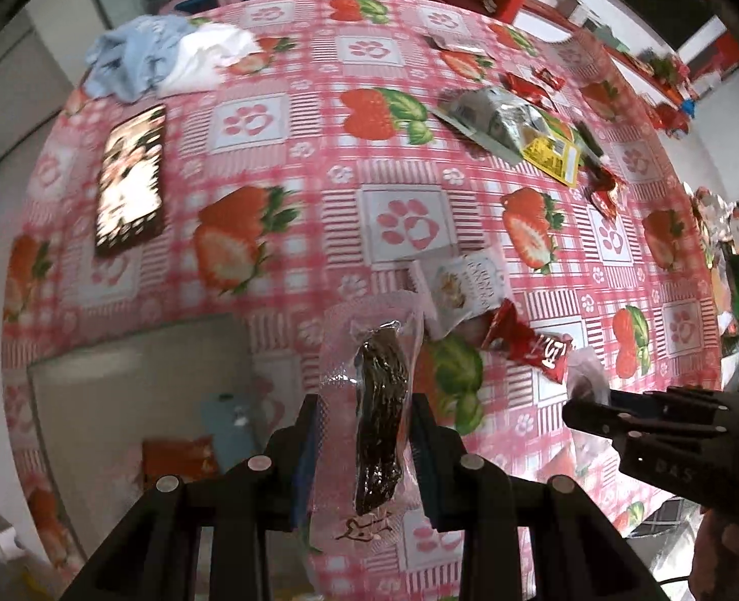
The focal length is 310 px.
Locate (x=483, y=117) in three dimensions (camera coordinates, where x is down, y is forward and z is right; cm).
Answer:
(-16.8, 23.6, 10.3)

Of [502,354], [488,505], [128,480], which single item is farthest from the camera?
[502,354]

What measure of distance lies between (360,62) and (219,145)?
0.18 meters

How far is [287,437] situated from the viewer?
87 mm

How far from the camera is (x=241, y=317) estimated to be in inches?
8.01

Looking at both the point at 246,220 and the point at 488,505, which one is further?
the point at 246,220

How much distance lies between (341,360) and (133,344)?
15.9 cm

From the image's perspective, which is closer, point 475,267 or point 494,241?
point 475,267

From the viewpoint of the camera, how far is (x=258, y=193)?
0.732 feet

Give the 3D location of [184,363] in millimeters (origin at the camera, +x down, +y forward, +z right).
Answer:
(41, 186, -128)

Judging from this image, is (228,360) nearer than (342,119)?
Yes

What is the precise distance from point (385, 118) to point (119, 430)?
0.34 m

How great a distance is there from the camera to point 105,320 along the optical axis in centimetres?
18.5

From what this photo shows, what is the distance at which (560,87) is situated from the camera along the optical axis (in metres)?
0.32

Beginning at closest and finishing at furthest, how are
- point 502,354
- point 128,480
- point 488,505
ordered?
point 488,505 → point 128,480 → point 502,354

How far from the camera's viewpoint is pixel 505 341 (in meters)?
0.21

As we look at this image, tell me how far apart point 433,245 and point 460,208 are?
45 mm

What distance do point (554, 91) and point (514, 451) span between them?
46.2 cm

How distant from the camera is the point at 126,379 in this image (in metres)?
0.17

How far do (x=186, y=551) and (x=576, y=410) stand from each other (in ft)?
0.63

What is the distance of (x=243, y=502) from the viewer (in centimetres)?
5.6

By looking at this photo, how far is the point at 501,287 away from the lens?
219 millimetres

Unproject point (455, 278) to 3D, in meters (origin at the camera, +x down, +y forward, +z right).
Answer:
(-0.016, 0.214, 0.060)
